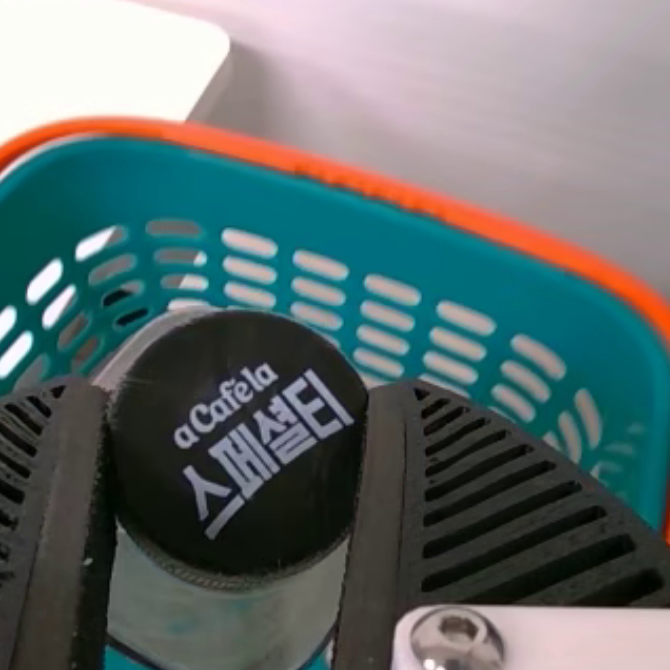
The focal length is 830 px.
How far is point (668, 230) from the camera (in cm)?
67.7
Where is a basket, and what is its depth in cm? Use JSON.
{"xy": [123, 222], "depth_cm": 36.2}
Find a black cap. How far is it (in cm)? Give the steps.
Position in the image: (237, 414)
Edge pixels: (217, 584), (248, 312)
Size in pixels = sqrt((248 - 217)^2 + (584 - 312)^2) = 274 px
Real size: about 3.9 cm
Distance from the camera = focal length * real size / size in pixels = 830 * 3.9 / 274 = 11.8 cm
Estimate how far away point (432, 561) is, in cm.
8.6
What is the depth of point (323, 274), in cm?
36.8
